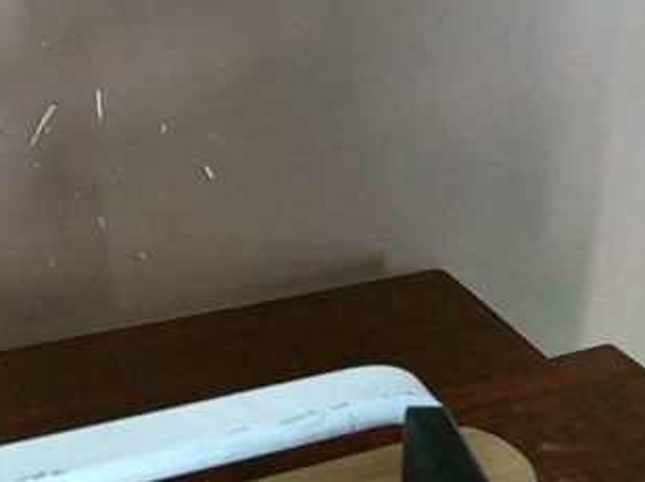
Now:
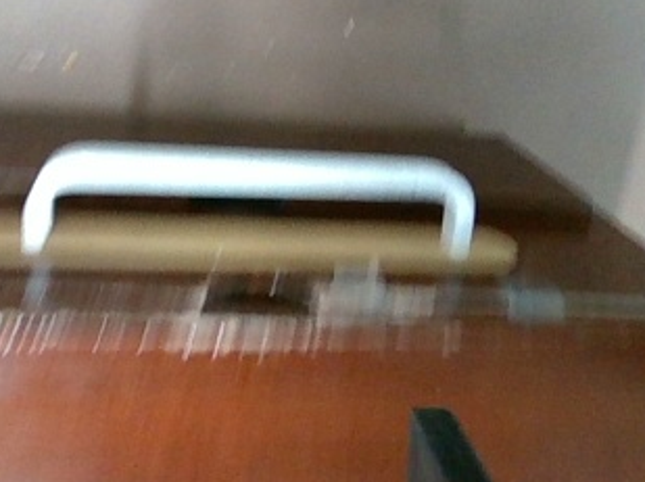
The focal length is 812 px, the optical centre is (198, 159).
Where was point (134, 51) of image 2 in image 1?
out of view
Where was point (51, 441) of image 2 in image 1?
out of view
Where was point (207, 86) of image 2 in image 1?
[23, 291]
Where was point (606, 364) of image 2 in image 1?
out of view
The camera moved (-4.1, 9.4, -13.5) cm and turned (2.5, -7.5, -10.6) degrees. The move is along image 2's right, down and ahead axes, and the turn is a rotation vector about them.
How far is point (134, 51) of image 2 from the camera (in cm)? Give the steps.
In image 1: out of view, so can't triangulate
Depth ≈ 43.5 cm
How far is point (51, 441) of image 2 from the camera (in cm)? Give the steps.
In image 1: out of view, so can't triangulate
Depth ≈ 26.3 cm
